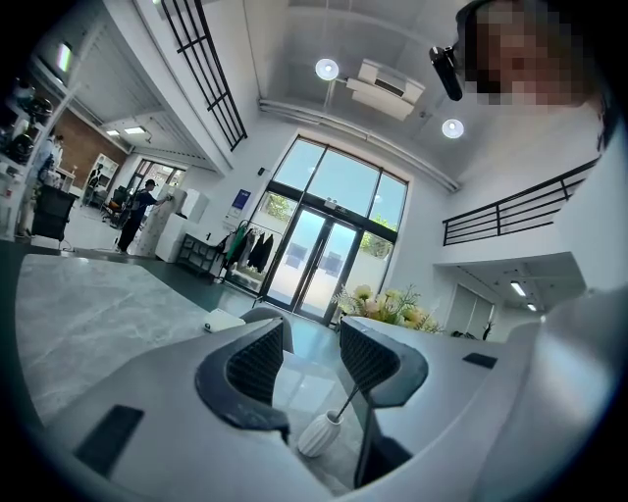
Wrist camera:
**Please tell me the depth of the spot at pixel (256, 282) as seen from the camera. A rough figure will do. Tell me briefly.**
About 3.4 m from the camera.

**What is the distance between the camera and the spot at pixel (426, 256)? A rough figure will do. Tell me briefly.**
I'd estimate 3.5 m.

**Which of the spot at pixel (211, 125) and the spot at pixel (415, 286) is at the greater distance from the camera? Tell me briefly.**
The spot at pixel (415, 286), it's more distant.

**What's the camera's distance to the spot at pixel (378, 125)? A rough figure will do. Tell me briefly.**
3.6 m or so.

